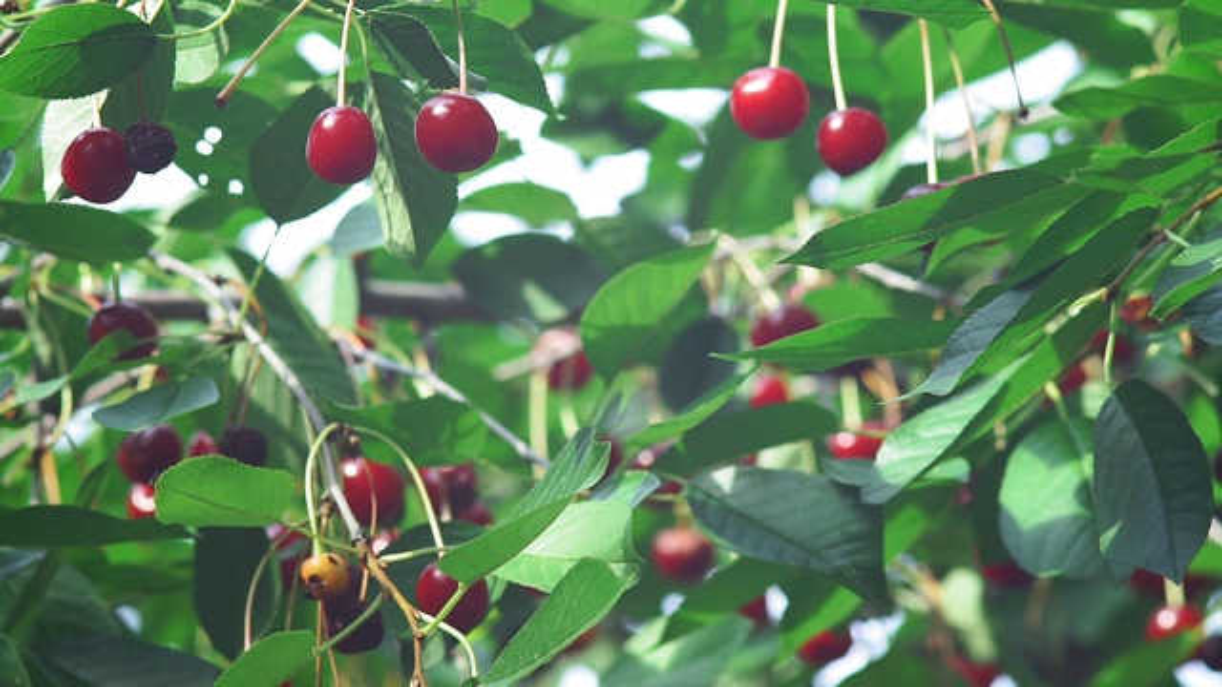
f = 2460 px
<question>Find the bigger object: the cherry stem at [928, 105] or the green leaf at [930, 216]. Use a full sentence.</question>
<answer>Going by longest dimension, the larger of the cherry stem at [928, 105] and the green leaf at [930, 216] is the green leaf.</answer>
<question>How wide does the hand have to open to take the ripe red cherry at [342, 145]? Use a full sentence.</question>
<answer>The breadth of the ripe red cherry at [342, 145] is about 1.9 cm.</answer>
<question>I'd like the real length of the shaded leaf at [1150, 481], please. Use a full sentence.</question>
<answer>From one end to the other, the shaded leaf at [1150, 481] is roughly 4.9 cm.</answer>
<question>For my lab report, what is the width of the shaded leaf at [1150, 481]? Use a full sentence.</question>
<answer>The estimated width of the shaded leaf at [1150, 481] is 2.8 cm.</answer>
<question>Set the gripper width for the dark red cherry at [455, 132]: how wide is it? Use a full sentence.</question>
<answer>Measured across, the dark red cherry at [455, 132] comes to 2.0 cm.</answer>
